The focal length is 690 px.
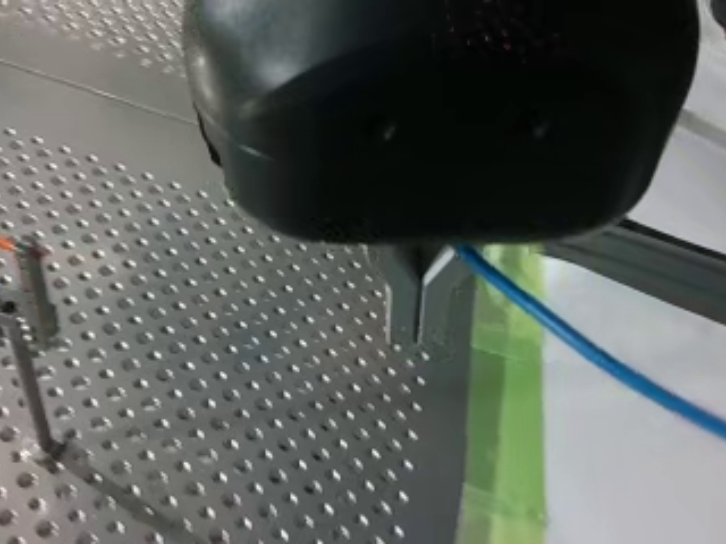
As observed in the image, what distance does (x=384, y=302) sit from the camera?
477 mm

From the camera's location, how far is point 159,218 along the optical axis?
1.567 ft

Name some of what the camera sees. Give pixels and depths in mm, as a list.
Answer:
- white sheet [670, 477]: 441 mm

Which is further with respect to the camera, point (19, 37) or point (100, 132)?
point (19, 37)

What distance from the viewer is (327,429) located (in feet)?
1.341

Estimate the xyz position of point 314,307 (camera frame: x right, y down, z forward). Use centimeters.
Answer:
(-3.3, 2.4, 46.1)

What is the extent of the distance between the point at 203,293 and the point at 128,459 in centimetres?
12.0

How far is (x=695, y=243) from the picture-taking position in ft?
2.002

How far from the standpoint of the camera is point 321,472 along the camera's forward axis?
387mm

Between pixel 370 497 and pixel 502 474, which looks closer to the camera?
pixel 370 497

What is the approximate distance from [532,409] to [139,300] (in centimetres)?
26.1

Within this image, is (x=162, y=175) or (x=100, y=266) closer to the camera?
(x=100, y=266)

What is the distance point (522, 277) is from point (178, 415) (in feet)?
0.891

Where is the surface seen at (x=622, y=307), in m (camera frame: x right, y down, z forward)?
(0.198, 0.027, 0.527)

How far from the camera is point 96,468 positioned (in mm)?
359

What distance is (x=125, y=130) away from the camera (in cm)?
52.5

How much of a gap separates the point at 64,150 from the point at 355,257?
0.222 metres

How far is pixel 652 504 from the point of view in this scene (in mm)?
425
